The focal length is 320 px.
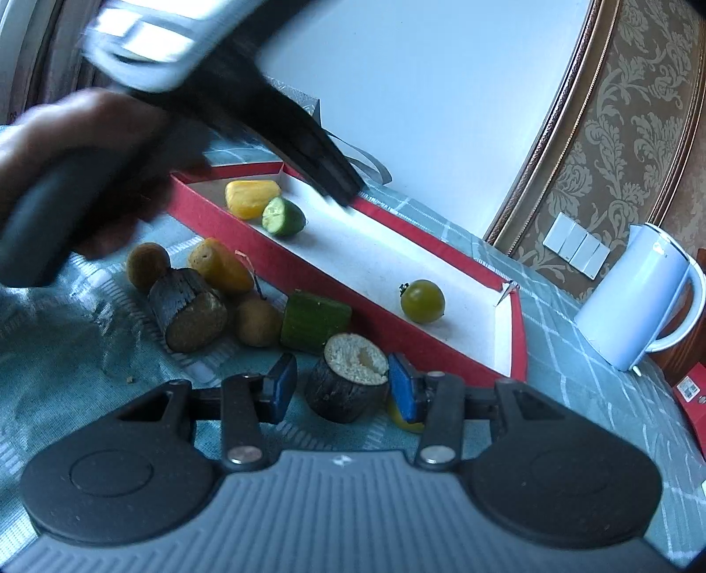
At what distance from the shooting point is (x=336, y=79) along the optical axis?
2.428 ft

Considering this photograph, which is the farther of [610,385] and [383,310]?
[610,385]

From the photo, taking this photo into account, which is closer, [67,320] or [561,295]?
[67,320]

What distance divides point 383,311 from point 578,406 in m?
0.248

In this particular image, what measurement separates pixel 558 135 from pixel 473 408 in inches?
29.15

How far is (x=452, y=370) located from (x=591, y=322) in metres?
0.425

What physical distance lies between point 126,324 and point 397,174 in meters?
0.738

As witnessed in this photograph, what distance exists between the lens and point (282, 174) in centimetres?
39.8

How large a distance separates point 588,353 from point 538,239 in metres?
0.359

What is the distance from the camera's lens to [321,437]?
5.64 inches

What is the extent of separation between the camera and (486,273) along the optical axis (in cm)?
35.0

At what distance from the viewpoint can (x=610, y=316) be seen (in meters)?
0.401

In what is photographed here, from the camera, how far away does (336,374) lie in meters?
0.142

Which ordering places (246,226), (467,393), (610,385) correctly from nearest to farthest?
1. (467,393)
2. (246,226)
3. (610,385)

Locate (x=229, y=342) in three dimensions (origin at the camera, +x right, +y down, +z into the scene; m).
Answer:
(-0.061, 0.034, 0.171)

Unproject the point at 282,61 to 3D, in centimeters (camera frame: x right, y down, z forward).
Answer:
(-16.4, -61.4, 76.2)

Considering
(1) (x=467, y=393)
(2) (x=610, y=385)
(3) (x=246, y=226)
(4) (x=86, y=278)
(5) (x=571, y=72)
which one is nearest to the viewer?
(1) (x=467, y=393)

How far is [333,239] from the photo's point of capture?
1.080 ft

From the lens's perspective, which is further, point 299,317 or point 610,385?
point 610,385

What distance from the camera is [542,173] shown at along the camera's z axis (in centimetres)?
60.4

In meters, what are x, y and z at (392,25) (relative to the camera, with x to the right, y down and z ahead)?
(0.129, -0.643, 0.638)

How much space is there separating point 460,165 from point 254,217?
23.75 inches

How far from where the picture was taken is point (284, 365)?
11.4 cm
